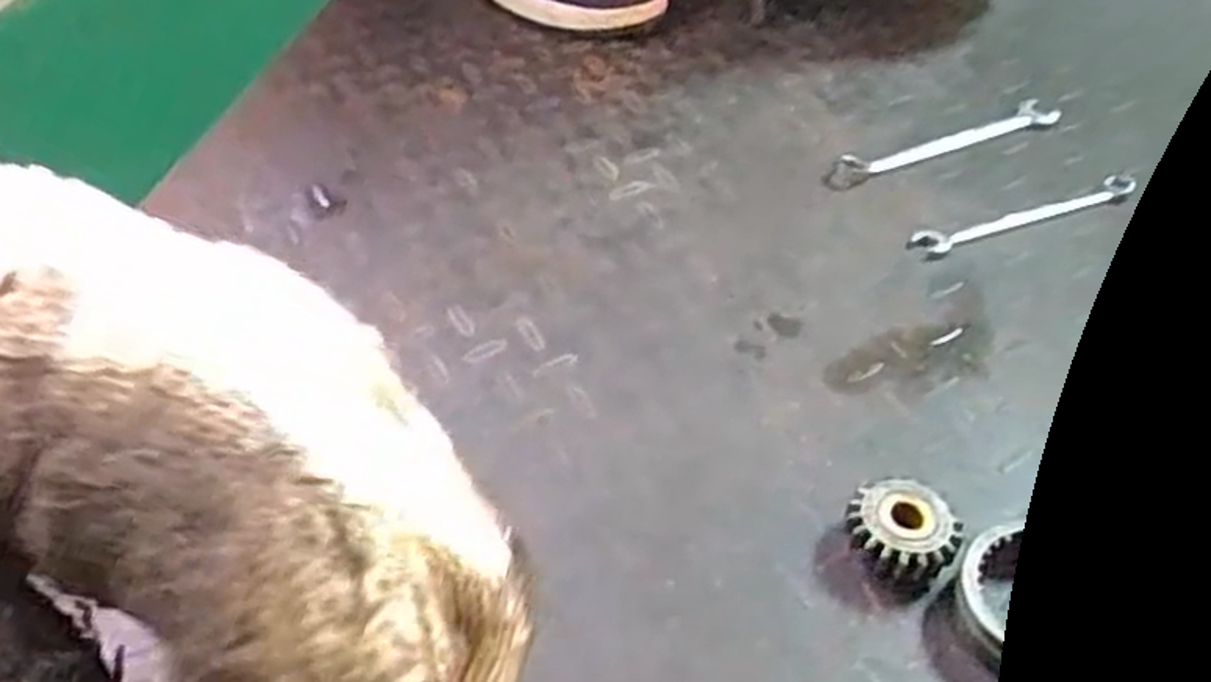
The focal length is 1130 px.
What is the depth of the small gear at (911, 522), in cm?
49.2
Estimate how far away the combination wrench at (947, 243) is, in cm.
67.5
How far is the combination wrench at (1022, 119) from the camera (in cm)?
72.8
